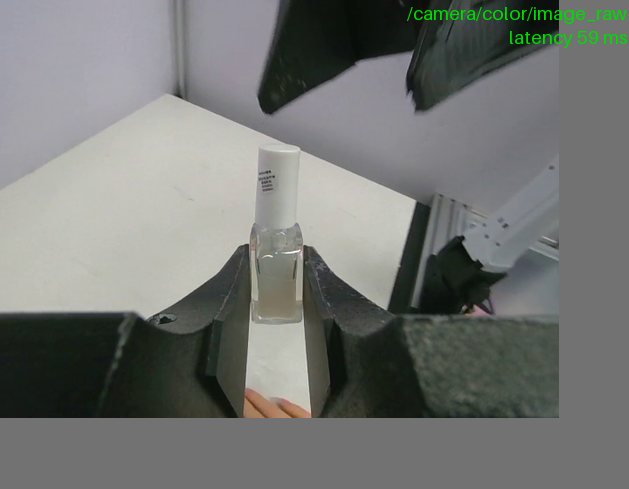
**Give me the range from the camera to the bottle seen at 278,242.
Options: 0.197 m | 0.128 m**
0.128 m

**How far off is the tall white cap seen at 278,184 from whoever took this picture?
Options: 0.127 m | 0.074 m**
0.127 m

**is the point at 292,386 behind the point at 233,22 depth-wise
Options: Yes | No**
No

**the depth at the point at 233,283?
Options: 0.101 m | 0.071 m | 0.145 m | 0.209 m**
0.101 m

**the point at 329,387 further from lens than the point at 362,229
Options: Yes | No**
No

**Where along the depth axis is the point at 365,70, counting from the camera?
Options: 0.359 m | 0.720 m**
0.720 m

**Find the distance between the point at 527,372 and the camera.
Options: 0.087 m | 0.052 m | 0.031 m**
0.031 m

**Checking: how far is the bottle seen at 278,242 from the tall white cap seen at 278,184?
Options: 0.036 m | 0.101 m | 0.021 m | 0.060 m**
0.021 m

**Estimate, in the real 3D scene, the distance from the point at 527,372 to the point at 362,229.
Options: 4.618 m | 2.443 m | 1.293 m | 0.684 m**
0.684 m

